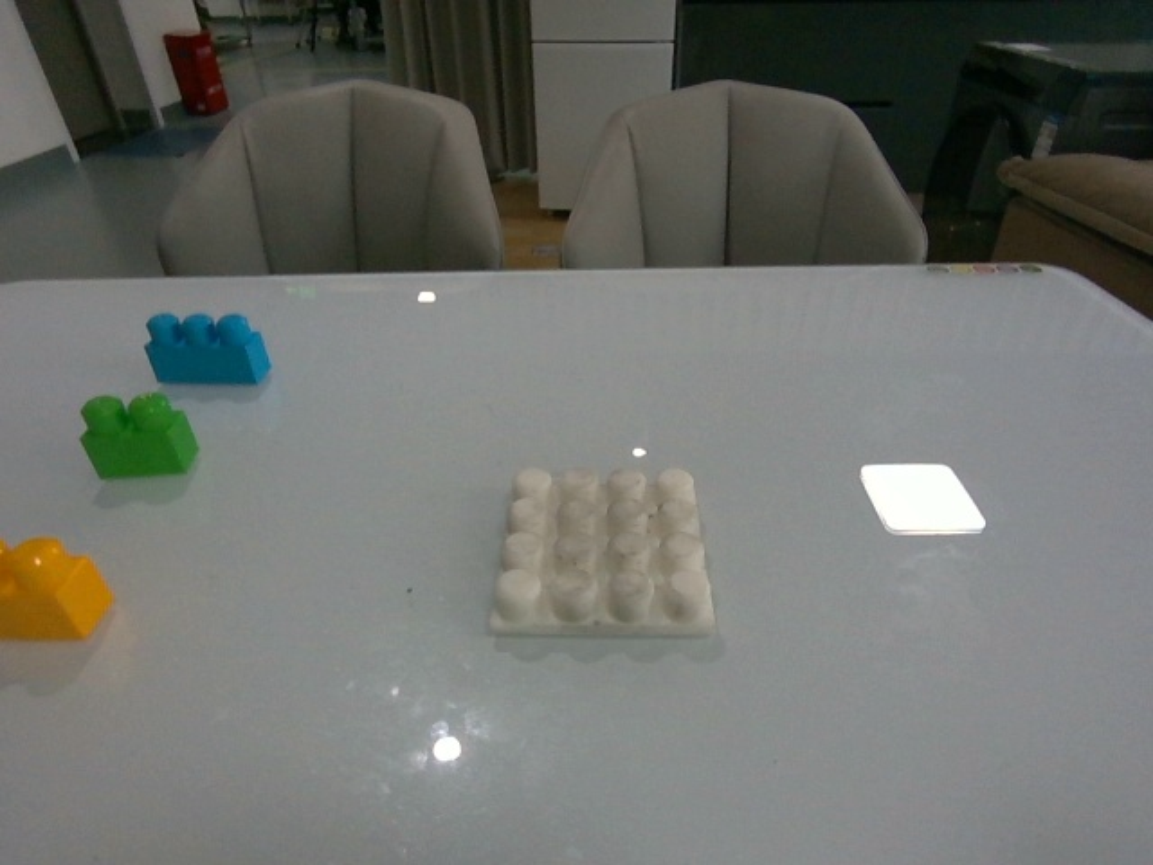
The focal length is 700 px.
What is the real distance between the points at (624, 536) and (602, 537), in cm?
1.3
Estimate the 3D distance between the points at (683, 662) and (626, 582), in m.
0.055
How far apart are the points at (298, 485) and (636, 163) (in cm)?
65.7
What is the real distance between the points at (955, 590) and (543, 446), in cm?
30.7
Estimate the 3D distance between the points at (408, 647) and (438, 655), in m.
0.022
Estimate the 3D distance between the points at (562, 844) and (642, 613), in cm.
12.2
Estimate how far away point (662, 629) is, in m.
0.395
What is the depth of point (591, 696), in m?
0.378
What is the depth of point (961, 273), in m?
0.848
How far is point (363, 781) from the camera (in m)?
0.332
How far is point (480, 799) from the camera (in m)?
0.330
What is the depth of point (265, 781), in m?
0.340
